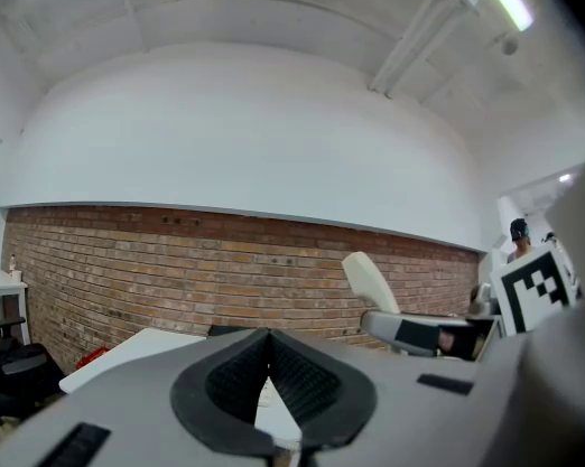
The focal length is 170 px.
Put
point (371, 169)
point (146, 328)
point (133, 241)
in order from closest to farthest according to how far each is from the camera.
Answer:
1. point (146, 328)
2. point (133, 241)
3. point (371, 169)

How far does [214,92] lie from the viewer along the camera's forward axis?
0.886 metres

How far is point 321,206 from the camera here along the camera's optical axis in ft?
2.959

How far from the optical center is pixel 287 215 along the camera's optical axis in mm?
860

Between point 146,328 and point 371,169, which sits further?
point 371,169

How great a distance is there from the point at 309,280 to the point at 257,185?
604 millimetres

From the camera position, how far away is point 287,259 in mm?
951

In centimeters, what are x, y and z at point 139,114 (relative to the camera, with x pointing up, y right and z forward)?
(82.6, -97.3, 73.1)

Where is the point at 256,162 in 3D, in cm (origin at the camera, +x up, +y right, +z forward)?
(37.8, -18.6, 85.4)

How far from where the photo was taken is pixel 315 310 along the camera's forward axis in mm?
938

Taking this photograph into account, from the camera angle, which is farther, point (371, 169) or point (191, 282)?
point (371, 169)

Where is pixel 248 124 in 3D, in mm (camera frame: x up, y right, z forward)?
(646, -243, 889)

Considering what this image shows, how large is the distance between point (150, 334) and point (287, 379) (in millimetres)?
1003

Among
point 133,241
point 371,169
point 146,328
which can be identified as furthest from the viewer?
point 371,169

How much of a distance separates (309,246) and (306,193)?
31.3 cm

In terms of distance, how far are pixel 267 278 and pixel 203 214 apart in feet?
1.682

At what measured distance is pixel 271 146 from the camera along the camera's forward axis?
2.940ft

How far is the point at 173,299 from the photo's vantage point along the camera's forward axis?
73.9 cm

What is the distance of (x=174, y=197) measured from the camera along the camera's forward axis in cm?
71.5

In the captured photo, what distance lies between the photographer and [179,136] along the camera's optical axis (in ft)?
2.549

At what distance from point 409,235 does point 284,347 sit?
4.234 ft

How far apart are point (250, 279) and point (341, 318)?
0.611 metres
